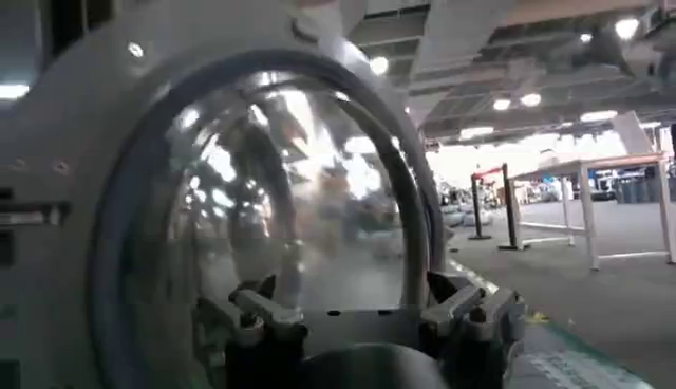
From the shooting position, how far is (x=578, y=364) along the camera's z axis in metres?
1.164

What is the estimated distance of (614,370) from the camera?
3.598 ft

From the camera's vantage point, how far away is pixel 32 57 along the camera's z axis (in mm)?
252
